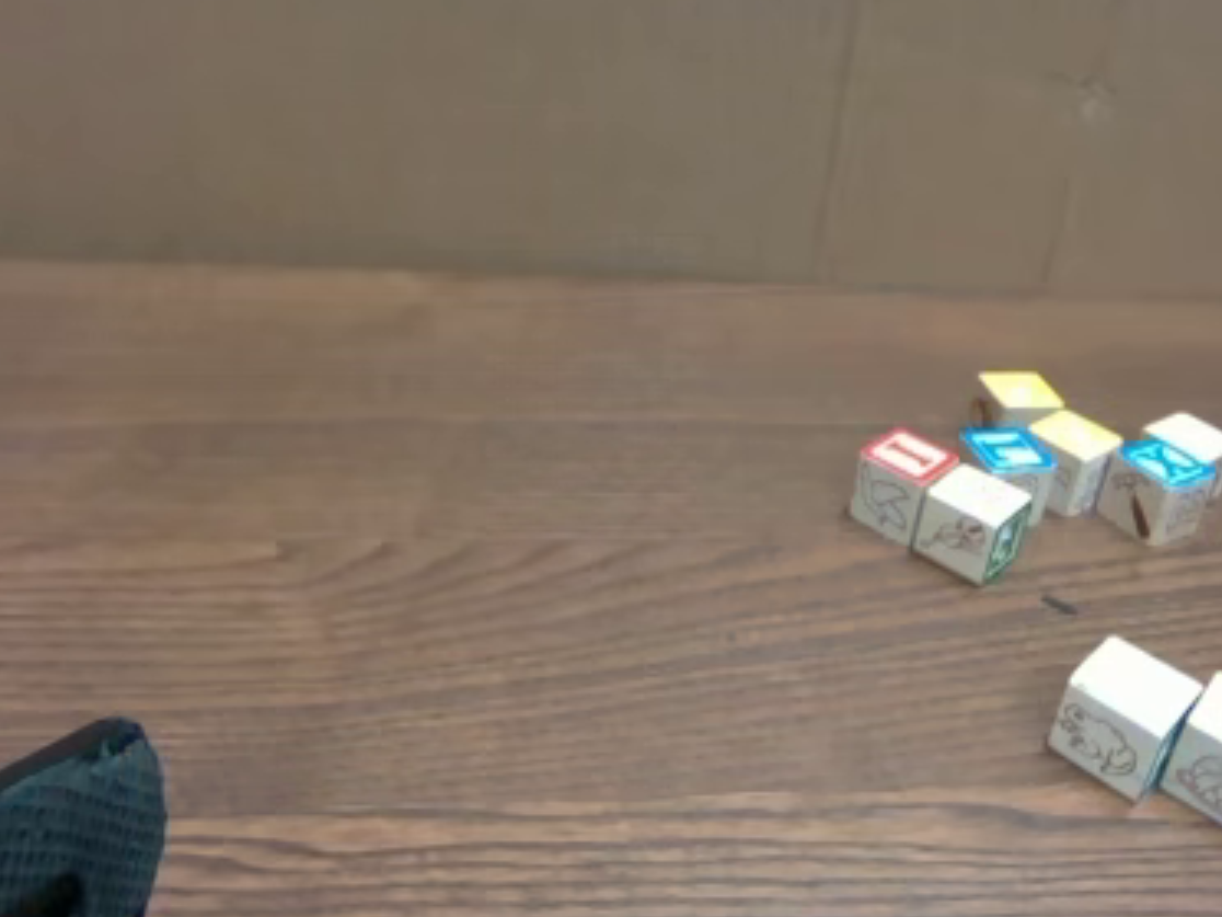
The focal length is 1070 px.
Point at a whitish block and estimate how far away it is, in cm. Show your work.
Location: (1131, 695)
Edges: (1091, 770), (1150, 656)
Size in the image = √((1150 − 1091)² + (770 − 656)²) = 128 px
Real size ≈ 3.9 cm
Distance from the camera = focal length × real size ÷ size in the image = 1070 × 3.9 ÷ 128 = 32.6 cm
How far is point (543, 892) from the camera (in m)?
0.274
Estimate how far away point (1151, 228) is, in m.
0.647
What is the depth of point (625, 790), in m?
0.305
